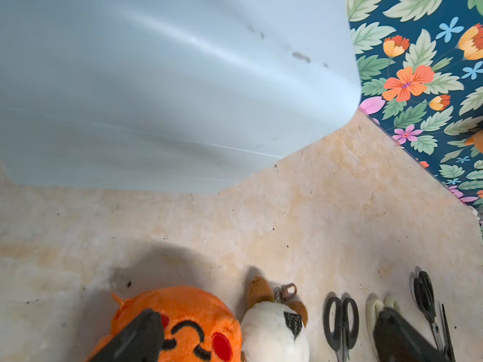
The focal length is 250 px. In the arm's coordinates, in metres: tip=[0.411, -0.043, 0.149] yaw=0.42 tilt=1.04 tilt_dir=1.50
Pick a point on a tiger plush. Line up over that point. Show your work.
Tiger plush: pixel (194, 336)
Spot straight below the gripper: (189, 309)
Offset right in the image ≈ 0.003 m
Offset up in the image ≈ -0.013 m
Image right, in the arm's axes = (cos(yaw), sin(yaw)) = (cos(0.42), sin(0.42)) = (0.913, 0.408)
Image up, in the arm's axes = (-sin(yaw), cos(yaw)) = (-0.408, 0.913)
Move = offset right × image right + offset up × image up = 0.003 × (0.913, 0.408) + (-0.013) × (-0.408, 0.913) = (0.008, -0.011) m
New position = tip + move = (0.411, -0.043) + (0.008, -0.011) = (0.419, -0.054) m
Distance to move = √(0.008² + (-0.011)²) = 0.014 m
Lined up to begin with (within 0.02 m)? 0.014 < 0.02, so yes
